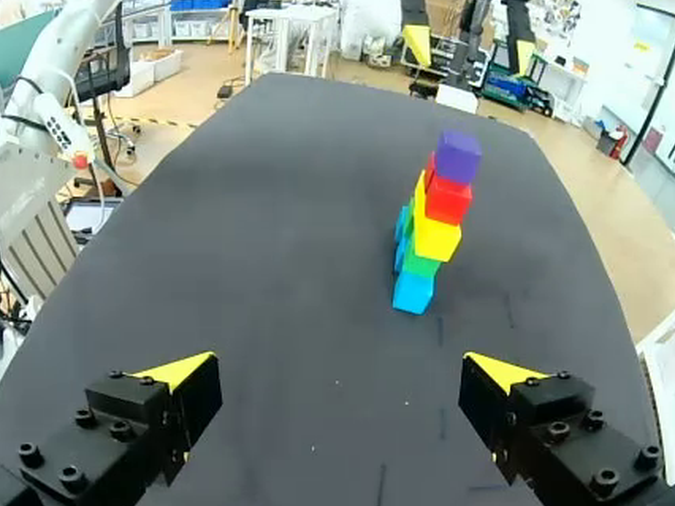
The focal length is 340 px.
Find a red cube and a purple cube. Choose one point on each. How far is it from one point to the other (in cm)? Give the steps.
Red cube: pixel (449, 197), depth ≈ 25.0 cm
Purple cube: pixel (457, 156), depth ≈ 24.3 cm
Offset in the image plane ≈ 3.2 cm
Depth offset = 25.0 - 24.3 = 0.7 cm
Total distance = sqrt(offset in the image plane^2 + depth offset^2) = sqrt(3.2^2 + 0.7^2) = 3.3 cm
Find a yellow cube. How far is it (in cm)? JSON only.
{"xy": [439, 237], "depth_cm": 26.2}
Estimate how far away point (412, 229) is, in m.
0.307
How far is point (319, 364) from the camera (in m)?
0.255
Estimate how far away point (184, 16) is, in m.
3.490
